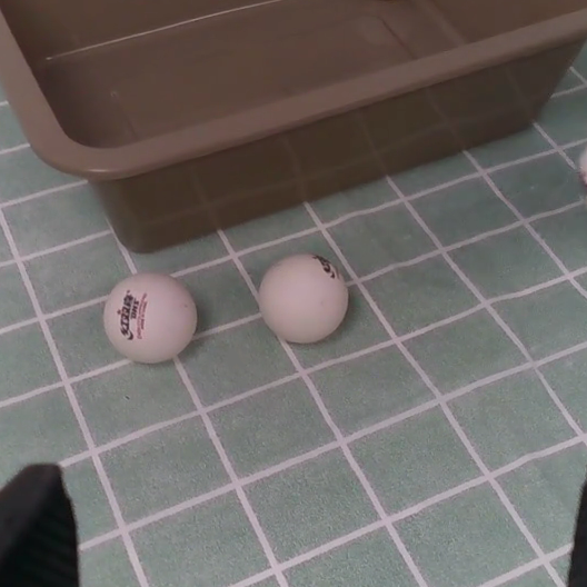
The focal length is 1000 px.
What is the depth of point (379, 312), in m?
0.466
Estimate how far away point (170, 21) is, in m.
0.602
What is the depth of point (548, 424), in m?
0.428
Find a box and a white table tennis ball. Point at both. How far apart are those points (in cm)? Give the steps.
Box: at (227, 86), depth: about 56.9 cm
White table tennis ball: at (301, 286), depth: about 42.8 cm
Gap in the image plane: about 12.1 cm
Depth gap = 56.9 - 42.8 = 14.1 cm
Straight-line distance = sqrt(gap in the image plane^2 + depth gap^2) = sqrt(12.1^2 + 14.1^2) = 18.6 cm
